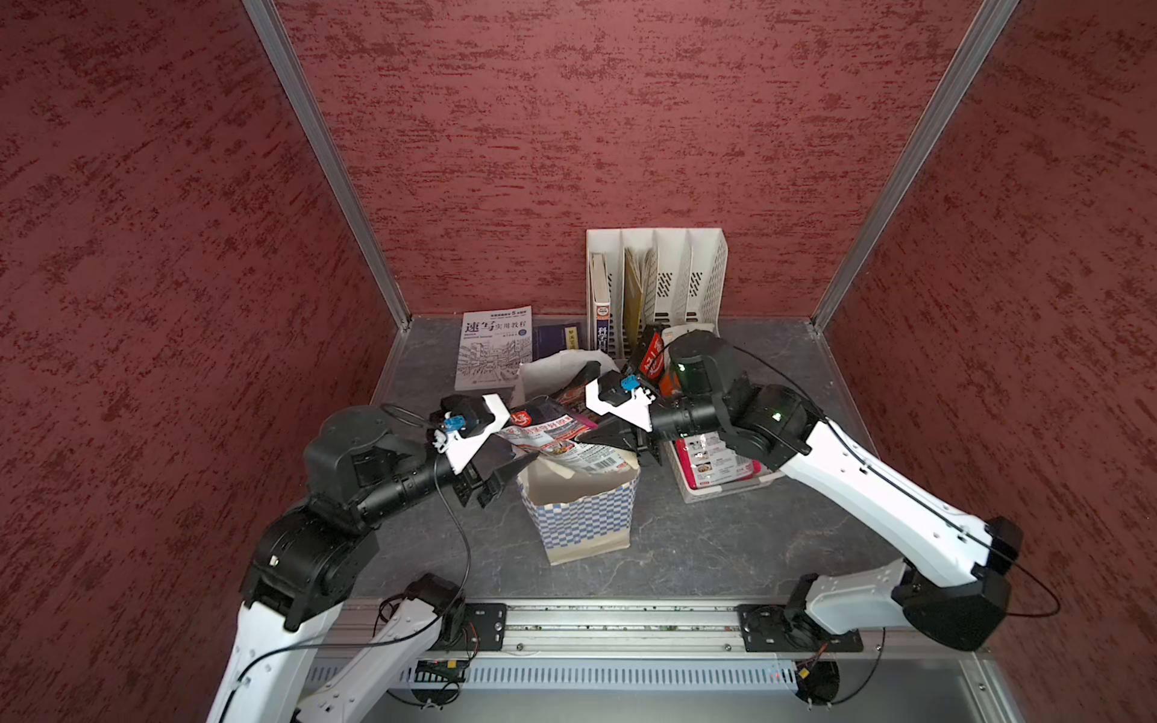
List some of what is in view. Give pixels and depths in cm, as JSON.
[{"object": "aluminium base rail", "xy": [554, 631], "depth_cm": 76.4}, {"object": "brown folders in organizer", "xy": [639, 282], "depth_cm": 98.6}]
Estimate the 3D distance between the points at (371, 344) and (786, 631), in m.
1.09
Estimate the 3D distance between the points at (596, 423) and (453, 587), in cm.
37.0
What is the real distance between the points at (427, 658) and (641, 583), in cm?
38.5
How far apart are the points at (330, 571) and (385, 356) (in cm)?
92.9
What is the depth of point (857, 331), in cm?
111.5
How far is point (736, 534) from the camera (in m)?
0.86
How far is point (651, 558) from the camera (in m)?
0.83
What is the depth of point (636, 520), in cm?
87.5
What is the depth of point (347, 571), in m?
0.38
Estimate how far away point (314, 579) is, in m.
0.36
